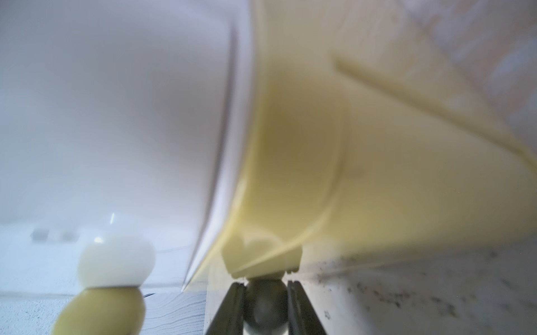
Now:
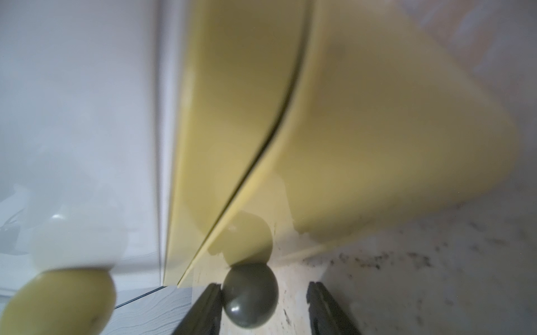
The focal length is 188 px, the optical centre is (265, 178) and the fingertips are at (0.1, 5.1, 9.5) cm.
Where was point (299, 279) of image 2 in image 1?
[314, 301]
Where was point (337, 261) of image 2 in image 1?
[354, 290]
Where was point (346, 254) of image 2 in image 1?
[365, 284]
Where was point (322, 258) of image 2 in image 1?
[339, 283]
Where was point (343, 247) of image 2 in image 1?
[361, 276]
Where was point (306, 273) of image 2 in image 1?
[322, 296]
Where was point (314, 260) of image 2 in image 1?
[331, 284]
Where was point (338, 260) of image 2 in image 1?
[356, 288]
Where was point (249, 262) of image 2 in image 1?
[267, 278]
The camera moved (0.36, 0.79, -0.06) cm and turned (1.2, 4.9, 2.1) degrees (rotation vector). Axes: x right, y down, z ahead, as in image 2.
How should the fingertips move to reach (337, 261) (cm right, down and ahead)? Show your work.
Same point in image 1: (354, 290)
Lens distortion: small, but non-square pixels can throw off triangulation
Depth ≈ 8.7 cm
Right of the camera ≈ 3.3 cm
Down from the camera ≈ 3.6 cm
From the fingertips = (right, down, depth) − fingertips = (3.3, 3.6, 8.7) − (0.1, 5.1, 9.5) = (3.2, -1.5, -0.8) cm
Between the fingers? maybe
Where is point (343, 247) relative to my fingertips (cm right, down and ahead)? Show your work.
Same point in image 1: (361, 276)
Lens distortion: small, but non-square pixels can throw off triangulation
Depth ≈ 8.5 cm
Right of the camera ≈ 3.5 cm
Down from the camera ≈ 2.9 cm
From the fingertips = (right, down, depth) − fingertips = (3.5, 2.9, 8.5) − (0.1, 5.1, 9.5) = (3.4, -2.2, -1.0) cm
Between the fingers? no
